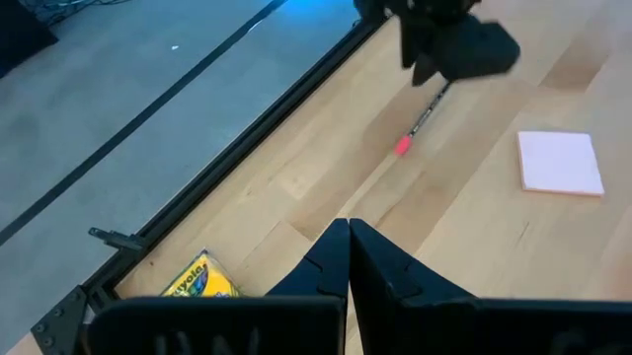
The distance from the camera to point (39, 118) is 1.7 m.
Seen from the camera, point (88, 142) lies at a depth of 1.6 m.
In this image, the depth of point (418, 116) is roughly 0.4 m.
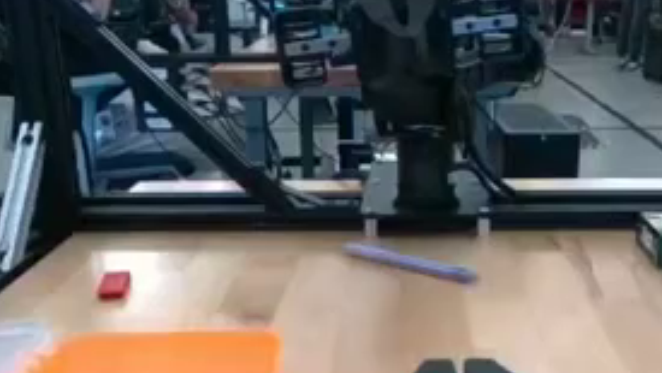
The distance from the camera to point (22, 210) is 0.7 m.
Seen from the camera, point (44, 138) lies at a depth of 0.8 m.
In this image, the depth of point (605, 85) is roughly 4.8 m.
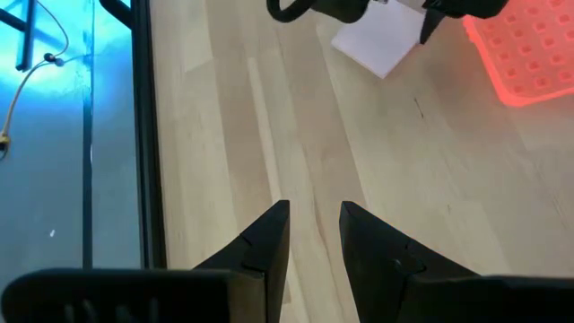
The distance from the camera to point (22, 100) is 2.1 m.
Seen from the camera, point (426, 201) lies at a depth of 0.3 m.
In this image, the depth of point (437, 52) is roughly 0.3 m.
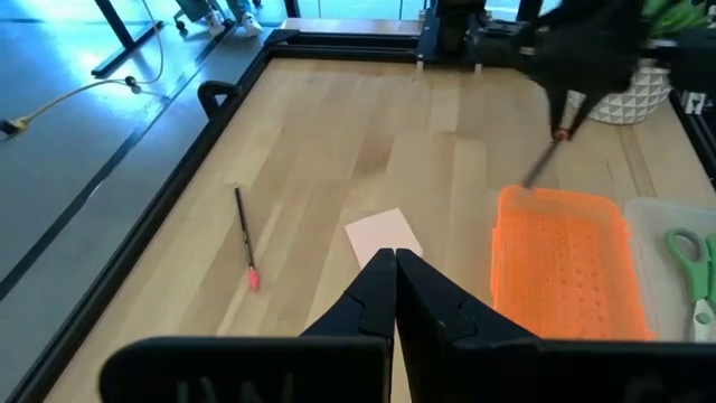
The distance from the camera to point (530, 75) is 0.3 m.
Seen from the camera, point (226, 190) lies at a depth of 0.5 m.
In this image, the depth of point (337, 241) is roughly 0.5 m.
